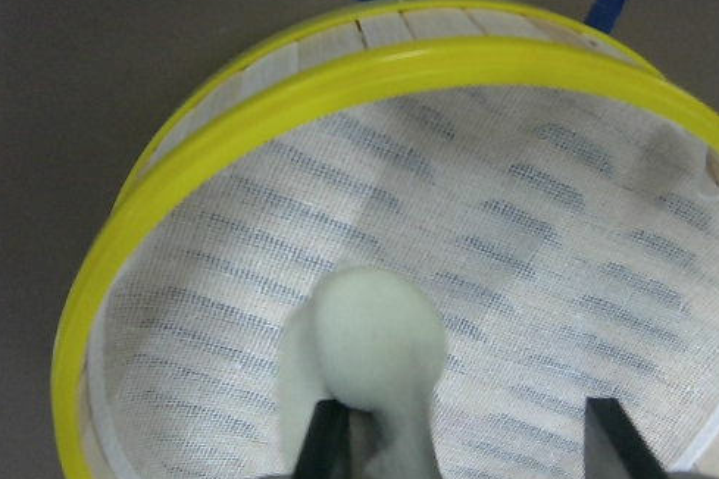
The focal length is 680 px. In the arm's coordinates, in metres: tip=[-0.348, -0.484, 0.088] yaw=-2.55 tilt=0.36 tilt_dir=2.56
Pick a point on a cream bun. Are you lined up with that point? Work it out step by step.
Cream bun: pixel (377, 344)
Spot straight below the gripper: (421, 285)
Offset right in the image ≈ -0.020 m
Offset up in the image ≈ 0.026 m (measured in the arm's xy plane; from this camera angle, the point appears below the landing spot)
Image right, in the arm's axes = (cos(yaw), sin(yaw)) = (cos(-2.55), sin(-2.55)) = (-0.830, -0.558)
Image up, in the arm's axes = (-sin(yaw), cos(yaw)) = (0.558, -0.830)
Move = offset right × image right + offset up × image up = -0.020 × (-0.830, -0.558) + 0.026 × (0.558, -0.830) = (0.031, -0.010) m
Goal = tip + move = (-0.348, -0.484) + (0.031, -0.010) = (-0.317, -0.494) m
Length of the move = √(0.031² + (-0.010)²) = 0.033 m
Lined up (within 0.02 m)? 0.033 ≥ 0.02, so no
